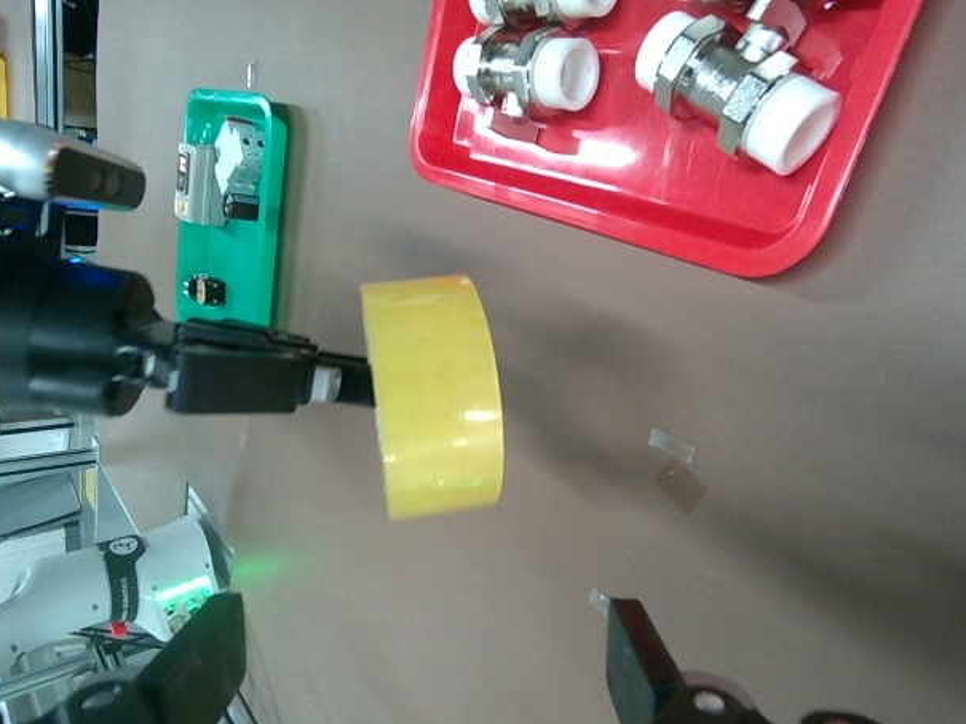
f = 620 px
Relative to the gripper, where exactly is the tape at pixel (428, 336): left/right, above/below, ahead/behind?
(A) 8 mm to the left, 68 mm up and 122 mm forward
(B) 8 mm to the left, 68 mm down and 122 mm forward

(A)

